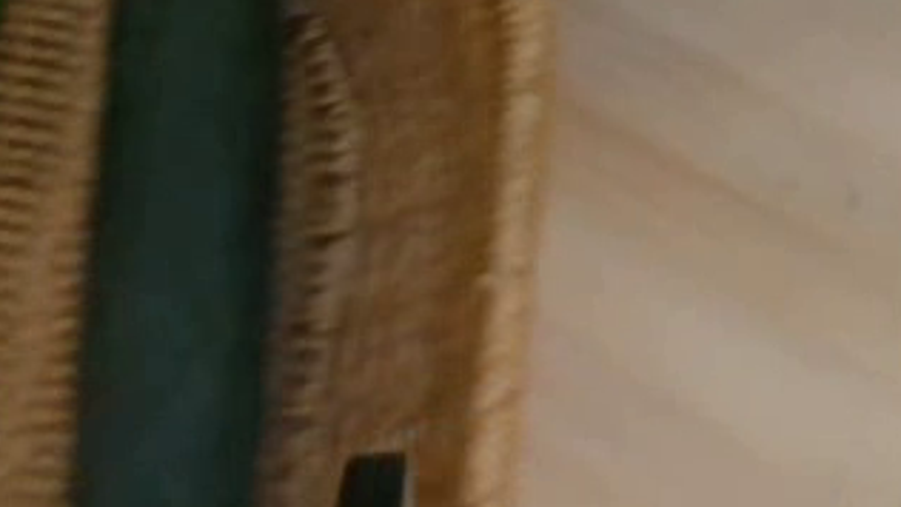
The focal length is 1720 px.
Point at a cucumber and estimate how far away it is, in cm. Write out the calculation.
Position in the image: (183, 260)
Endpoints: (89, 236), (277, 250)
Span in pixels = sqrt((277 - 89)^2 + (250 - 236)^2) = 189 px
Physical span: about 3.7 cm
Depth = focal length * physical span / span in pixels = 1720 * 3.7 / 189 = 33.7 cm
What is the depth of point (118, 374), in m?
0.324
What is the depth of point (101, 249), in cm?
34.0
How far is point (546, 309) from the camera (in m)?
0.381
